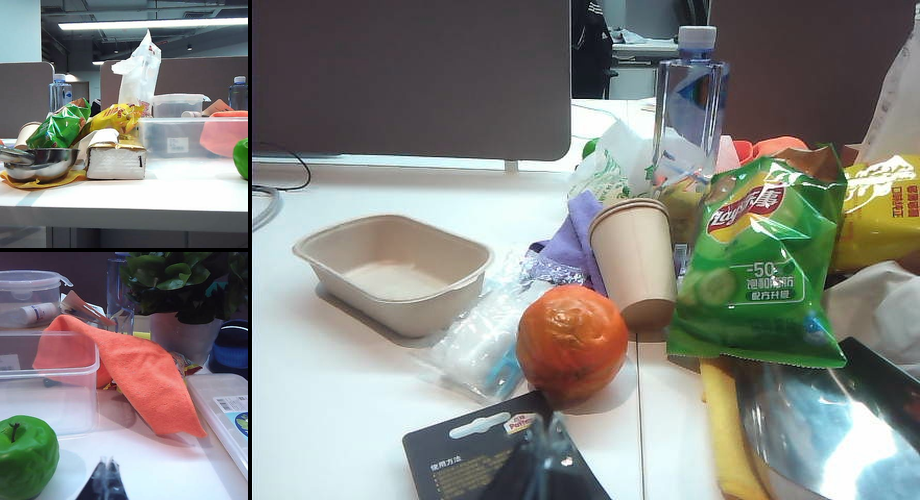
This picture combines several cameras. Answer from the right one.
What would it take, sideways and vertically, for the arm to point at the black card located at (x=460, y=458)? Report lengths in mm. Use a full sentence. To center the black card located at (x=460, y=458) on the tool axis, the gripper moves 69 mm left and 156 mm down.
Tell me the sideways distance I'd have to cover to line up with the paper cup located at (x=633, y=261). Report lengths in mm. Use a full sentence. The arm's lateral step to align the jaws with the paper cup located at (x=633, y=261) is 38 mm right.
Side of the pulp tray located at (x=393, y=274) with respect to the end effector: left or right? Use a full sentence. The side of the gripper that the pulp tray located at (x=393, y=274) is on is the left.
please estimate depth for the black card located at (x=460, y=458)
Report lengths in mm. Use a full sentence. The distance between the camera and the black card located at (x=460, y=458) comes out to 271 mm.
